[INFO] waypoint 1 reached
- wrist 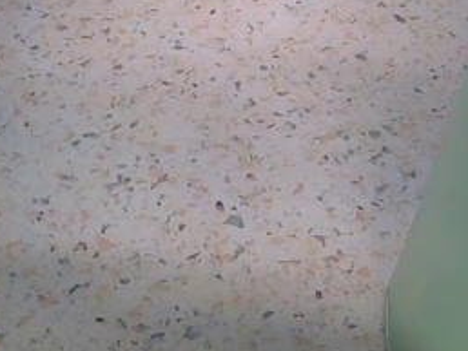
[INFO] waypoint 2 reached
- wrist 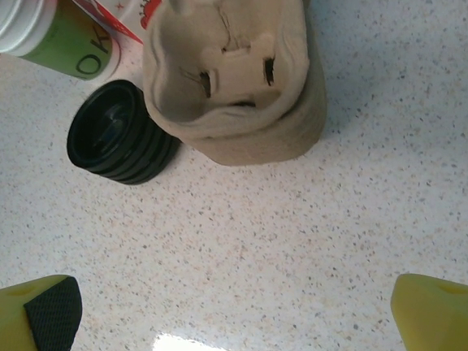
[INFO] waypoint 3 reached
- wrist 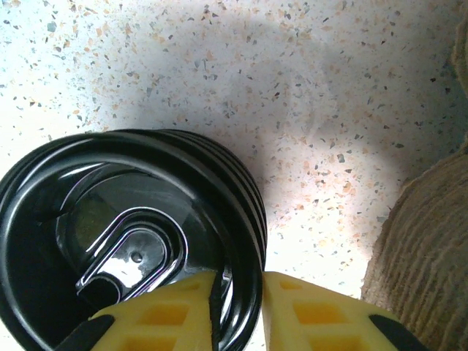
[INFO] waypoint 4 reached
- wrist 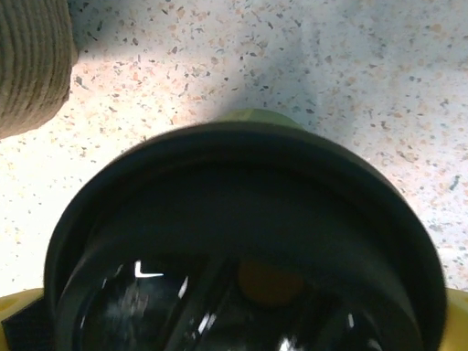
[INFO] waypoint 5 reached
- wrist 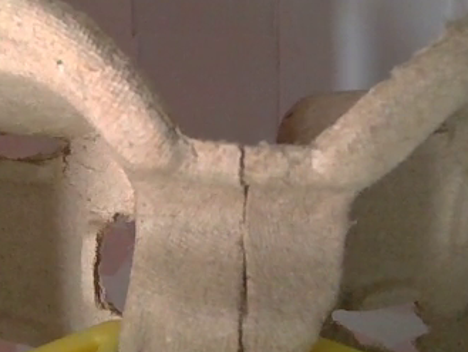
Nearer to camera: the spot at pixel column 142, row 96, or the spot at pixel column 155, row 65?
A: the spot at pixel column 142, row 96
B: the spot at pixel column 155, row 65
A: the spot at pixel column 142, row 96
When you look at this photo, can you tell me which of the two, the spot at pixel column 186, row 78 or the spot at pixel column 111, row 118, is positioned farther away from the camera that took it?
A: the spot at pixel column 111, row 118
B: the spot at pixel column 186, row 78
B: the spot at pixel column 186, row 78
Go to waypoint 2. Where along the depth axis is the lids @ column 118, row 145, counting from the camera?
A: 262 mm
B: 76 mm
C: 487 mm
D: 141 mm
A: 262 mm
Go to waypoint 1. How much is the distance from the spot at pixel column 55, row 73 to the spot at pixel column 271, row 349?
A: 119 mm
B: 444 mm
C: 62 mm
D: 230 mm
A: 119 mm
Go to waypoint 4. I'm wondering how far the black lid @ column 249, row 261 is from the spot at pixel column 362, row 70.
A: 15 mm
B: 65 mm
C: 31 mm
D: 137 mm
D: 137 mm
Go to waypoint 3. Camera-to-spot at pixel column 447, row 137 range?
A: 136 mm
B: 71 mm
A: 136 mm
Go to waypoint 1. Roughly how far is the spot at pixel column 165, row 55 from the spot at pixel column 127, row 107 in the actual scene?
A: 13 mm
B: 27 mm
B: 27 mm
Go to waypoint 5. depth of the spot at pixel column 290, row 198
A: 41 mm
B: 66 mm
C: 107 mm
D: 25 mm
B: 66 mm
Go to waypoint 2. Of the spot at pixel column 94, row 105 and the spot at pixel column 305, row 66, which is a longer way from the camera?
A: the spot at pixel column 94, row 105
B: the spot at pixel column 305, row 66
A: the spot at pixel column 94, row 105
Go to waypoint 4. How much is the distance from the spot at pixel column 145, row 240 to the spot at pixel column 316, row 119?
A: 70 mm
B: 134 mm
B: 134 mm
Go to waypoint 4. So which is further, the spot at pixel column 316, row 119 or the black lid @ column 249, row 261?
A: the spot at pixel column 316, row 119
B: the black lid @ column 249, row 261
A: the spot at pixel column 316, row 119
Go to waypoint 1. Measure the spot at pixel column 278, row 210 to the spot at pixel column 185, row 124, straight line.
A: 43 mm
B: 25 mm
A: 43 mm
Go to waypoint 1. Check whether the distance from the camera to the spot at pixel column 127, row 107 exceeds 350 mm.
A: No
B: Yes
A: No
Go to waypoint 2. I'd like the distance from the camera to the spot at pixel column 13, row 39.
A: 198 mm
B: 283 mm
B: 283 mm
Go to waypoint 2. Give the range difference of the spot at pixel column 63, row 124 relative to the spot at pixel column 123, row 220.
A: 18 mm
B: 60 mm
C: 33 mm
B: 60 mm
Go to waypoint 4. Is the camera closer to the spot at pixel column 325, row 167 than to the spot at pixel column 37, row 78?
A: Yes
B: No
A: Yes
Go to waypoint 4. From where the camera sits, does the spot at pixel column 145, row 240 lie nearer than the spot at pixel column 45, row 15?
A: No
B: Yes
B: Yes
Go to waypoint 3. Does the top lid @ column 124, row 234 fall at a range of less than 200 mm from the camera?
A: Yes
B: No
A: Yes
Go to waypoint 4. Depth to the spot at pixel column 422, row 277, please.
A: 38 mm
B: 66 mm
B: 66 mm
